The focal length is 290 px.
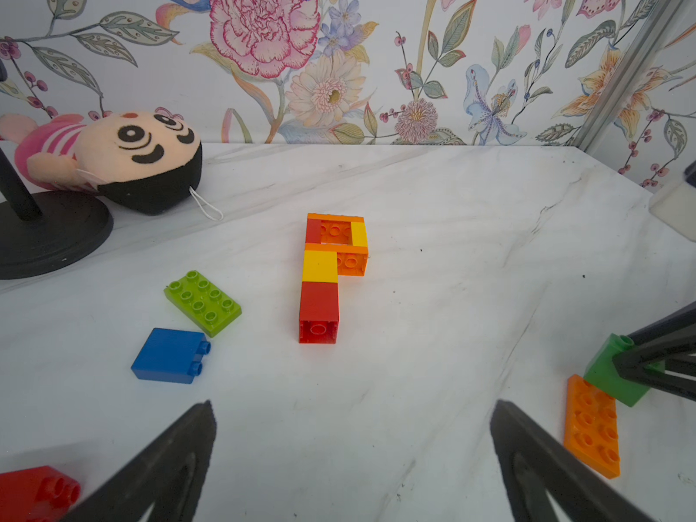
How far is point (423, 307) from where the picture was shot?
0.964 feet

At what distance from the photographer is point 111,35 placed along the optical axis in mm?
394

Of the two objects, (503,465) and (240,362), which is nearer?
(503,465)

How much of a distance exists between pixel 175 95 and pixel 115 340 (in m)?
0.380

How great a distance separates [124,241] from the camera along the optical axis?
0.308 meters

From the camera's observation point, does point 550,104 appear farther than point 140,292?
Yes

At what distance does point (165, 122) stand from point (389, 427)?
0.351 meters

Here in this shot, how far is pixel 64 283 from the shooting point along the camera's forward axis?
10.42 inches

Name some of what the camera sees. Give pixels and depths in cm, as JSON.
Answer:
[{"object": "plush doll", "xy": [122, 158], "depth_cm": 27.7}, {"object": "blue brick", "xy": [171, 356], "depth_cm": 21.6}, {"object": "green brick", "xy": [609, 377], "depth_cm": 20.2}, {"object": "light green plate", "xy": [203, 302], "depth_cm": 25.2}]

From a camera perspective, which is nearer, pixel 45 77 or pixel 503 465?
pixel 503 465

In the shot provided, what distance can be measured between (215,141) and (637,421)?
2.072ft

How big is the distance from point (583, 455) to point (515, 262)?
0.205 meters

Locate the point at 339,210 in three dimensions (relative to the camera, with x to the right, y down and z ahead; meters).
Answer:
(-0.012, -0.063, 0.389)

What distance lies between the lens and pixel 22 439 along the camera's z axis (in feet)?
0.611

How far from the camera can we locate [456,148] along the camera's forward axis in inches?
23.02

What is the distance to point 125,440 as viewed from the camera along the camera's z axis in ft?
0.628

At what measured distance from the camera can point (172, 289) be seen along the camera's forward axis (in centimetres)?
25.7

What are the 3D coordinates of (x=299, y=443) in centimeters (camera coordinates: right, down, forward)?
(-3.2, 11.5, 20.1)
